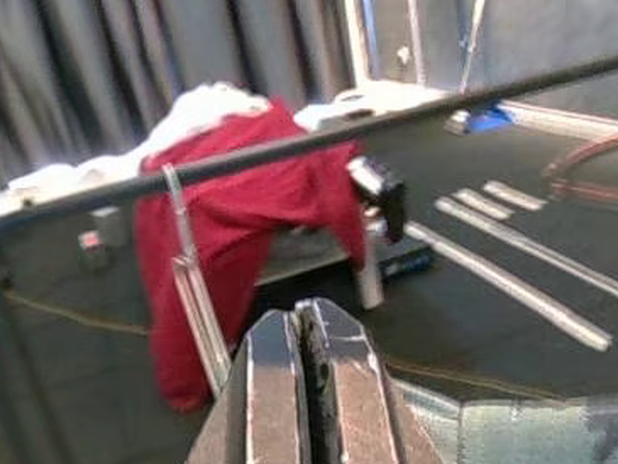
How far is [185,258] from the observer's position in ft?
2.351

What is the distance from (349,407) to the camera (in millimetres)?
82

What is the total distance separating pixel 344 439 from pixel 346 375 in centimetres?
1.1

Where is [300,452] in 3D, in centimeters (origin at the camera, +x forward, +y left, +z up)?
(7.7, 0.1, -2.5)

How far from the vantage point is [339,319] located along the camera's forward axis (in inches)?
4.00

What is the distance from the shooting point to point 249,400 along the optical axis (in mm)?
82

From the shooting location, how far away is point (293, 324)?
4.01 inches

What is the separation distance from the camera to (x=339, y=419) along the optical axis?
0.081 meters

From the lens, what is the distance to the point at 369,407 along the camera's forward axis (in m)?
0.083

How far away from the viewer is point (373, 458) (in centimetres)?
7.6

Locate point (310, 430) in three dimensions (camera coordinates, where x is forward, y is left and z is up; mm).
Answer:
(83, 0, -24)

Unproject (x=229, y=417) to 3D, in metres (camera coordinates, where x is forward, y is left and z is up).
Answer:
(0.082, 0.010, -0.022)

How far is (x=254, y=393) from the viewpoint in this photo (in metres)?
0.083
